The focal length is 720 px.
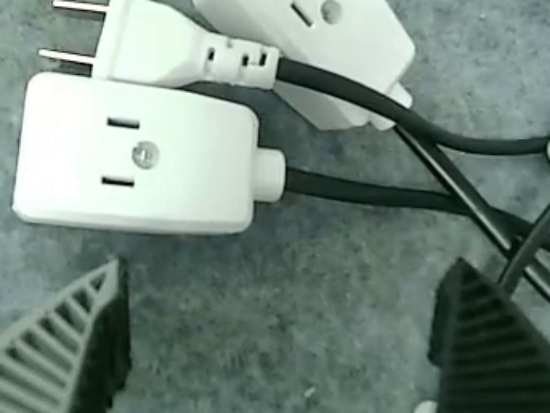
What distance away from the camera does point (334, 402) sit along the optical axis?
172mm

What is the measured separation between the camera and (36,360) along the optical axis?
95mm

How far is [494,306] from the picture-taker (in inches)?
4.37

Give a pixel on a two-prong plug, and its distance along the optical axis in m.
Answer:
[153,45], 0.153 m

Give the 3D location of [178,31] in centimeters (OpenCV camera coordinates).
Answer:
(-2.1, -3.8, 15.4)

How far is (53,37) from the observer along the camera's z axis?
164 mm

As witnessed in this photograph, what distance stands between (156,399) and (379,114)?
0.267ft

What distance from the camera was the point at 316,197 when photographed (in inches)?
6.83

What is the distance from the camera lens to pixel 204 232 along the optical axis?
154 millimetres

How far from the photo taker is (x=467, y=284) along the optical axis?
0.117 meters

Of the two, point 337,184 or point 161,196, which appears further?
point 337,184

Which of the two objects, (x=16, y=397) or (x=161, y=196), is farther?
(x=161, y=196)

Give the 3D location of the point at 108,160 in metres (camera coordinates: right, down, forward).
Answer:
(-0.034, -0.009, 0.144)

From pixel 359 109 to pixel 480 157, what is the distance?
45 mm

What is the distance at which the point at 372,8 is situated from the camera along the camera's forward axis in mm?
169

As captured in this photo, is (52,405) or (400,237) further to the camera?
(400,237)

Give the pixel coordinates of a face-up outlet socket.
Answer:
(137, 157)

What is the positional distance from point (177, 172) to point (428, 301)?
0.074 meters
